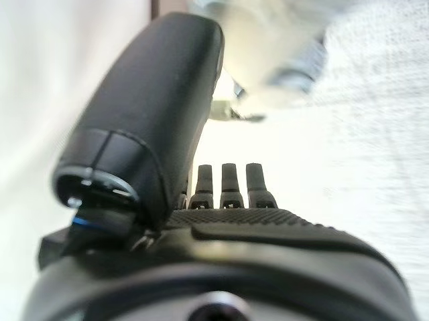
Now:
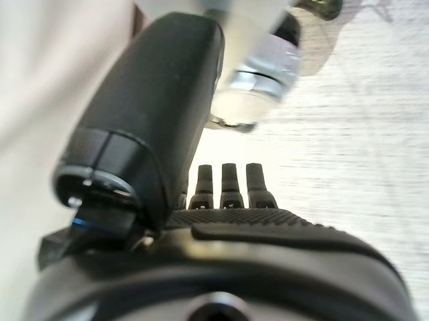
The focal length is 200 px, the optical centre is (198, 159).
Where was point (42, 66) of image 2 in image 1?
[73, 75]
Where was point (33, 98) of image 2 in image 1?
[69, 105]
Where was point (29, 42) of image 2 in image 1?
[59, 54]
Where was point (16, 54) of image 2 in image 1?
[50, 66]
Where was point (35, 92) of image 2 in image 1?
[70, 99]
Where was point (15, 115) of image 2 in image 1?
[55, 121]
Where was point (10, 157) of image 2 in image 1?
[55, 158]
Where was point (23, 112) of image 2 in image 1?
[61, 118]
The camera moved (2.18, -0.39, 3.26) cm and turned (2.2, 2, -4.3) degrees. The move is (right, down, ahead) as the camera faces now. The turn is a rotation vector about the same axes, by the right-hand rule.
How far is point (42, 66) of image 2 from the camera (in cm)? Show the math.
Match in image 1: (73, 75)
Lens distortion: small
Without the rotation = (73, 75) rotated by (-2.2, -2, 4.3) degrees = (72, 73)
Parallax in x = 72 - 42 = 30 px
Pixels from centre = 72 - 198 = -126 px
Depth = (focal length × move right - pixels from centre × move ahead) / parallax = (200 × 2.18 - (-126) × 3.26) / 30 = (436 - (-410.76)) / 30 = 846.76 / 30 = 28.2 cm
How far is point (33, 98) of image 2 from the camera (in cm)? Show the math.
Match in image 1: (69, 105)
Lens distortion: small
Without the rotation = (69, 105) rotated by (-2.2, -2, 4.3) degrees = (65, 102)
Parallax in x = 65 - 33 = 32 px
Pixels from centre = 65 - 198 = -133 px
Depth = (focal length × move right - pixels from centre × move ahead) / parallax = (200 × 2.18 - (-133) × 3.26) / 32 = (436 - (-433.58)) / 32 = 869.58 / 32 = 27.2 cm
